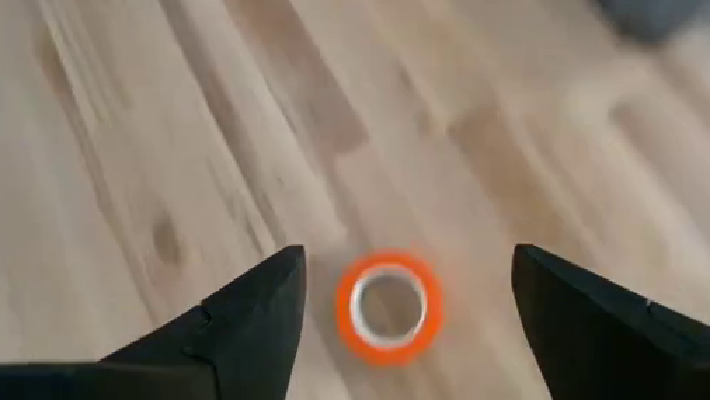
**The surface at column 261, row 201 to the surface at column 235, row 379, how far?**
24.6 centimetres

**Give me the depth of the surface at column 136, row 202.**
32.3 centimetres

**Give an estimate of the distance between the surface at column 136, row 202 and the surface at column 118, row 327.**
8.3 centimetres

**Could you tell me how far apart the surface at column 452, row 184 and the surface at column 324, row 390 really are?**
14.7 centimetres

